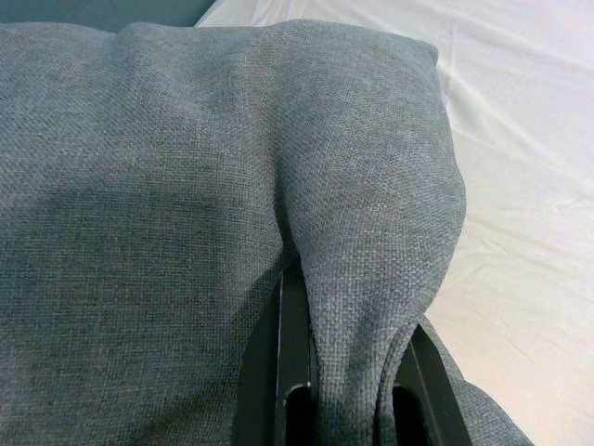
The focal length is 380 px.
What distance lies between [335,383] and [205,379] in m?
0.037

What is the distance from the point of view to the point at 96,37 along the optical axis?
136 millimetres

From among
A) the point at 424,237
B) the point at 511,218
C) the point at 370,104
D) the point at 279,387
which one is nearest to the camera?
the point at 279,387

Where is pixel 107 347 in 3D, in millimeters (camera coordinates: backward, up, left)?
(-87, -30, 44)

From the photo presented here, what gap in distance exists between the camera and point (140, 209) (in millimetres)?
97

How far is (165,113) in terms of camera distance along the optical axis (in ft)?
0.353

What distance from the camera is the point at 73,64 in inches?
4.68

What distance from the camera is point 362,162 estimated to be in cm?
9.4

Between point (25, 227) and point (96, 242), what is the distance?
1.7 centimetres

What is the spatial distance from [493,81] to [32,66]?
1.245ft

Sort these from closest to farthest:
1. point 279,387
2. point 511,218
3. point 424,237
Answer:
1. point 279,387
2. point 424,237
3. point 511,218

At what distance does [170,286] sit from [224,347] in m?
0.020

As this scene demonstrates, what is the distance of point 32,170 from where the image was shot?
0.095 metres

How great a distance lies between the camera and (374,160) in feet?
0.309

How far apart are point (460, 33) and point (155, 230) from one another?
1.410 feet

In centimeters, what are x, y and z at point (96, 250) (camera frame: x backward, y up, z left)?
(-9.2, -0.8, 5.0)

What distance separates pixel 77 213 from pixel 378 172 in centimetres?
7.6

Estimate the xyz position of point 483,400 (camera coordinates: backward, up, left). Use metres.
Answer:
(-0.080, -0.039, -0.040)

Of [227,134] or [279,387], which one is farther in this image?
[227,134]

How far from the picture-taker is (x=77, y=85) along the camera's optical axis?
0.368ft

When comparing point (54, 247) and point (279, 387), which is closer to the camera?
point (279, 387)

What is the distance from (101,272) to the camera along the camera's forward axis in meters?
0.091
